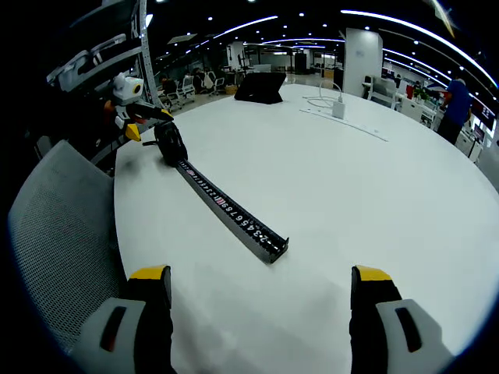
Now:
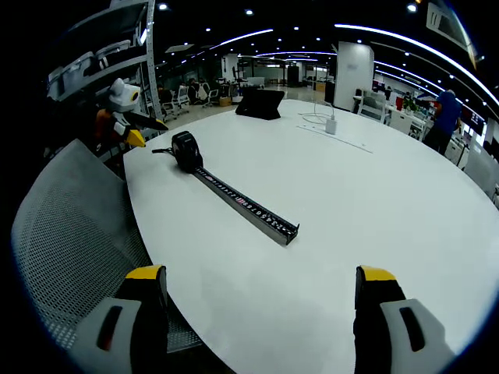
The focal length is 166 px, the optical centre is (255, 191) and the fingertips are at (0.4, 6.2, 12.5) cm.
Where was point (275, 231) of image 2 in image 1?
[257, 245]
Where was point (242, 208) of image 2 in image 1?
[221, 211]
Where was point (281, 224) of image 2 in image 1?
[266, 234]
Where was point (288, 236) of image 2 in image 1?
[275, 253]
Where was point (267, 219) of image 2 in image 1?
[249, 227]
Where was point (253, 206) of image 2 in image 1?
[233, 209]
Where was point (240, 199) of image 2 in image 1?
[220, 199]
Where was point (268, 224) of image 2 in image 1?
[249, 234]
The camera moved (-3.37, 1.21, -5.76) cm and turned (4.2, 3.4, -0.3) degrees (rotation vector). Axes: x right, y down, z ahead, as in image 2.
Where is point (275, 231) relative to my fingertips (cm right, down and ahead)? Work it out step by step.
Match in image 1: (257, 245)
Lens distortion: small
With the camera's turn undone = (257, 245) rotated by (-4.2, -3.4, 0.3) degrees = (247, 259)
Shift in x = 247 − 275 = -28 px
Pixels from centre = 247 − 255 = -8 px
Depth = (focal length × move right − pixels from centre × move ahead) / shift = (166 × (-3.37) − (-8) × (-5.76)) / (-28) = (-559.42 − 46.08) / (-28) = -605.5 / (-28) = 21.6 cm
Right of the camera ≈ 2.6 cm
Down from the camera ≈ 5.5 cm
From the fingertips = (right, down, depth) − fingertips = (2.6, 5.5, 21.6) − (0.4, 6.2, 12.5) = (2.2, -0.7, 9.1) cm
Between the fingers? no
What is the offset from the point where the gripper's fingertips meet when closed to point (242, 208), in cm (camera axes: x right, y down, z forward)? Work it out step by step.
Match in image 1: (221, 211)
Lens distortion: small
With the camera's turn undone = (221, 211) rotated by (-4.2, -3.4, 0.3) degrees = (210, 224)
Shift in x = 210 − 242 = -32 px
Pixels from centre = 210 − 255 = -45 px
Depth = (focal length × move right − pixels from centre × move ahead) / shift = (166 × (-3.37) − (-45) × (-5.76)) / (-32) = (-559.42 − 259.2) / (-32) = -818.62 / (-32) = 25.6 cm
Right of the camera = (x − centre x) × depth / focal length = (242 − 255) × 25.6 / 166 = -2.0 cm
Down from the camera = (y − centre y) × depth / focal length = (208 − 191) × 25.6 / 166 = 2.6 cm
From the fingertips = (right, down, depth) − fingertips = (-2.0, 2.6, 25.6) − (0.4, 6.2, 12.5) = (-2.4, -3.6, 13.1) cm
Between the fingers? no
